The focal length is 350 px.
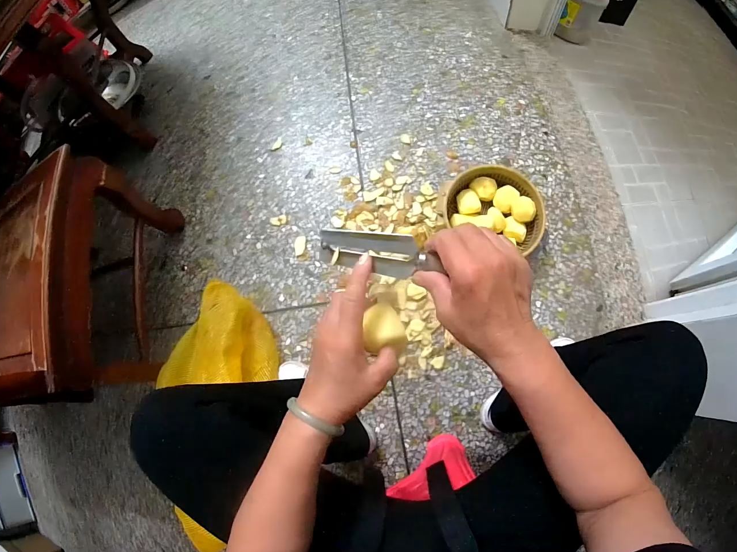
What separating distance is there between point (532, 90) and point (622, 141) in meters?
0.314

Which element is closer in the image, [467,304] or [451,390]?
[467,304]

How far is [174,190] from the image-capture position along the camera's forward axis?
2.777 feet

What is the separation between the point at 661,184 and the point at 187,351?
1.279 metres

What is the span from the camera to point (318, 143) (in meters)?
0.810

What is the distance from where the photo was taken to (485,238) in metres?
0.272

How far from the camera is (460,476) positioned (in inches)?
20.19

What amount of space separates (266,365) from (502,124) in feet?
2.543

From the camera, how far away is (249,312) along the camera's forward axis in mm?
712

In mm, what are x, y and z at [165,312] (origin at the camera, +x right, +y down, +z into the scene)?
(-517, 90, 779)

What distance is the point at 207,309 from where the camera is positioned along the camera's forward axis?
2.144ft

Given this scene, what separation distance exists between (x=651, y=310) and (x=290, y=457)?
30.34 inches

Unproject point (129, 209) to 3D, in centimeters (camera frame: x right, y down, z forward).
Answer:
(-55.3, -15.2, 66.0)

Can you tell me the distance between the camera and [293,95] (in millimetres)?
852

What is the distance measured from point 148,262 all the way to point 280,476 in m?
0.776

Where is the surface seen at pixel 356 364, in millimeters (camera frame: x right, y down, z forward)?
(-11, 77, 300)

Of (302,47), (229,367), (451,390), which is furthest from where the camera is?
(302,47)

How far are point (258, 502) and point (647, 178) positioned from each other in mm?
1111

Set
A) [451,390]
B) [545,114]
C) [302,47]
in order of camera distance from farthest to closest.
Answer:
[302,47], [545,114], [451,390]

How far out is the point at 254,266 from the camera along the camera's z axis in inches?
30.12

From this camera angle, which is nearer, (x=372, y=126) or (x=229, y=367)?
(x=229, y=367)

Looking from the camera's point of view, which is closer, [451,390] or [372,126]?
[451,390]

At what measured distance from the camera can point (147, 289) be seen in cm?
79.8
